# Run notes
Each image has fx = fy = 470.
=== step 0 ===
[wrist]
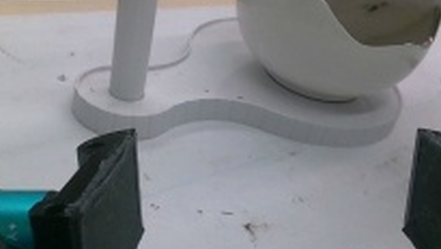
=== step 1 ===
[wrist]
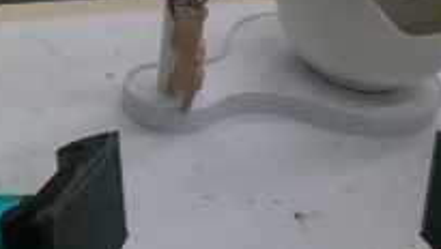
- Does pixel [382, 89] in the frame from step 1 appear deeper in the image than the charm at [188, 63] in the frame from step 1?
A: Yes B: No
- A
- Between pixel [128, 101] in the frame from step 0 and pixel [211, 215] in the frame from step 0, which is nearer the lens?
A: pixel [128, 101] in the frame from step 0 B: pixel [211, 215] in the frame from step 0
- B
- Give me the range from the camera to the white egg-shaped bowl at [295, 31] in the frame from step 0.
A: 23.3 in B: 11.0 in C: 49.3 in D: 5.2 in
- B
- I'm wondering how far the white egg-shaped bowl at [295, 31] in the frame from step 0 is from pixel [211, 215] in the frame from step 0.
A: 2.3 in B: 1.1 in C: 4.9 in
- C
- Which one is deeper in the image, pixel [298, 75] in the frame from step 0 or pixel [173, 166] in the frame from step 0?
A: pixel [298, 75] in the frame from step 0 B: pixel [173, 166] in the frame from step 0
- A
